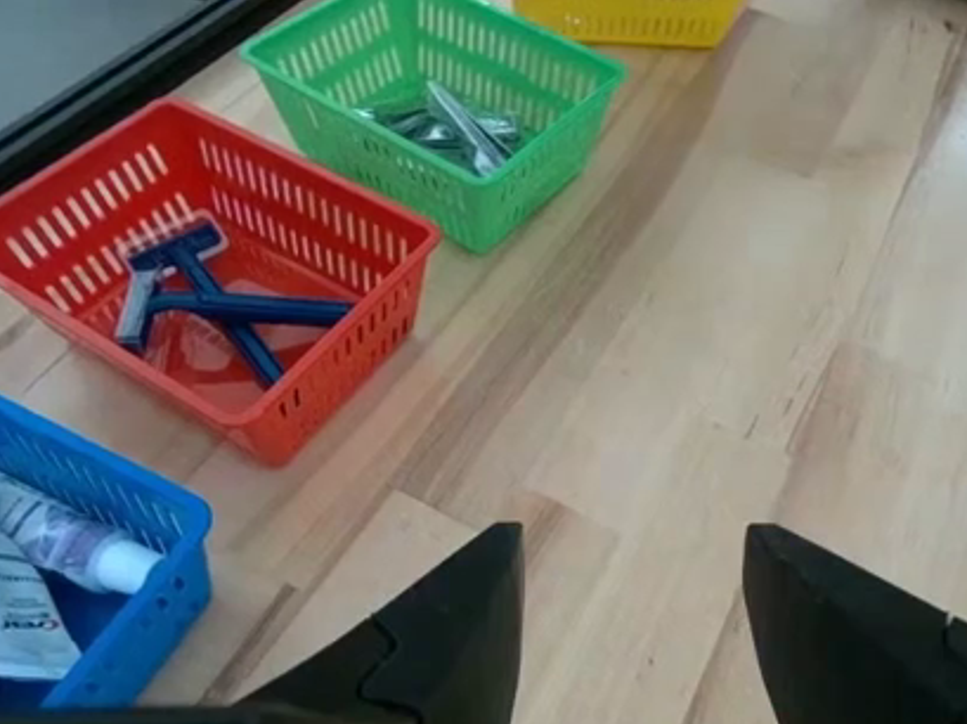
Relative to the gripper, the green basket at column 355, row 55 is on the left.
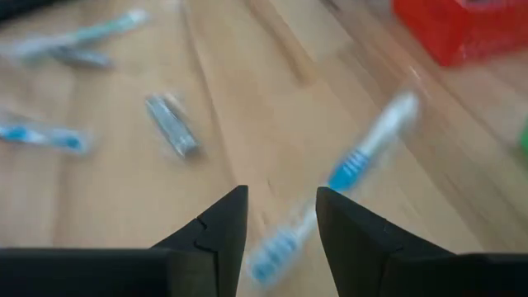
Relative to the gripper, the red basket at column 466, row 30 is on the right.
